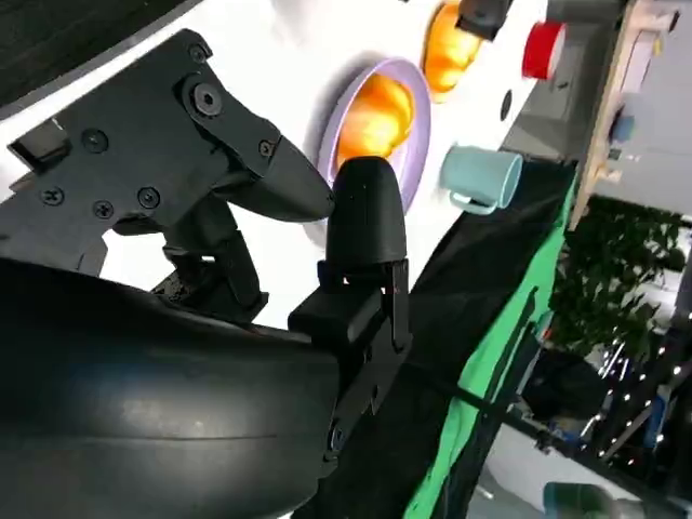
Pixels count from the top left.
- pixel (15, 79) depth from viewpoint: 71 centimetres
- pixel (673, 347) distance to camera: 422 centimetres
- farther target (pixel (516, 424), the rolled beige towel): not in the image
- lavender plate pixel: (424, 129)
